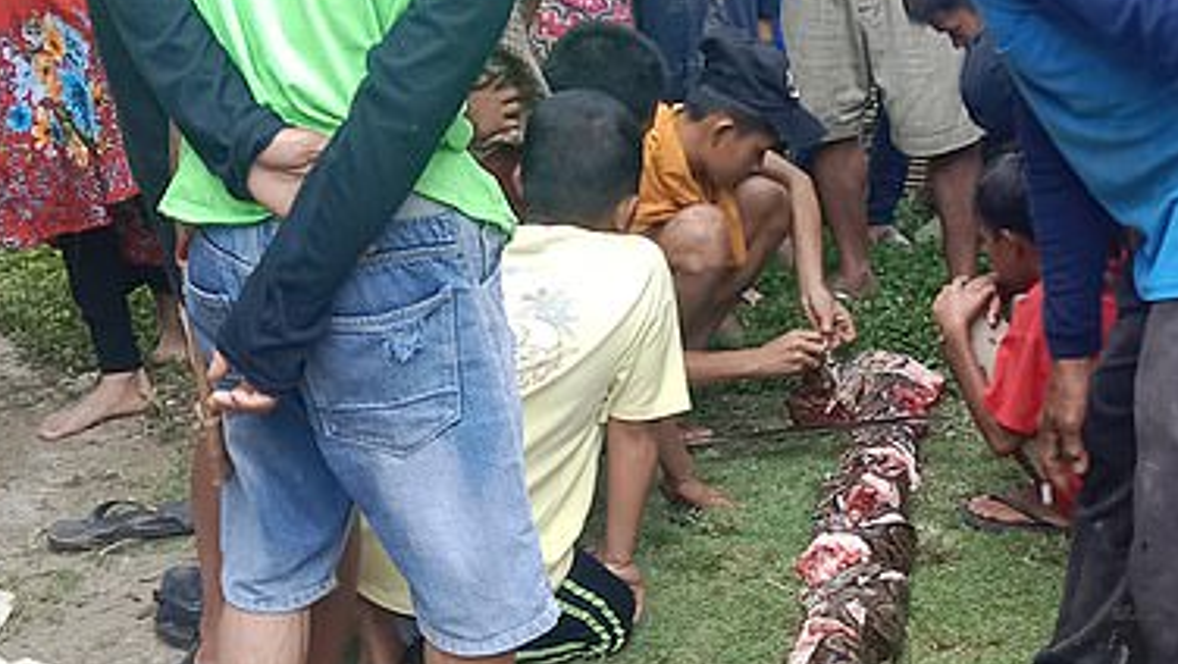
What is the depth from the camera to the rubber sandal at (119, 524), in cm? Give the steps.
Edge pixels: (45, 536), (190, 515)
Actual size across the line of sight ≈ 37.5 cm
Size in pixels = sqrt((190 - 45)^2 + (536 - 515)^2) = 147 px
Focal length ≈ 1980 px
Depth = focal length * actual size / size in pixels = 1980 * 37.5 / 147 = 505.1 cm
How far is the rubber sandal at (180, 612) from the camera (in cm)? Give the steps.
Edge pixels: (177, 564), (177, 651)
Actual size across the line of sight ≈ 20.1 cm
Size in pixels = 651 - 564 = 87 px
Depth = focal length * actual size / size in pixels = 1980 * 20.1 / 87 = 457.4 cm
